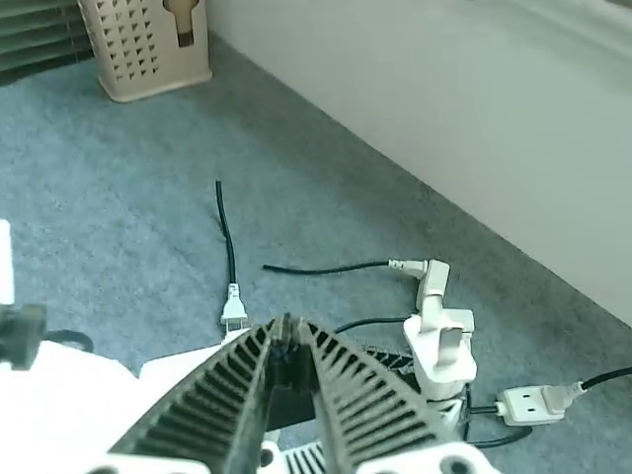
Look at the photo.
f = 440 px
- camera to the white outlet socket near [529, 401] distance pls
- Roughly 39.0cm
- The beige basket near [148, 39] further away than the loose plug near [233, 307]?
- Yes
- Looking at this photo, what's the depth of the white wall near [444, 109]?
- Roughly 49.7cm
- How much farther into the scene does point [245, 110] lie than the held plug near [440, 346]?
- Roughly 29.8cm
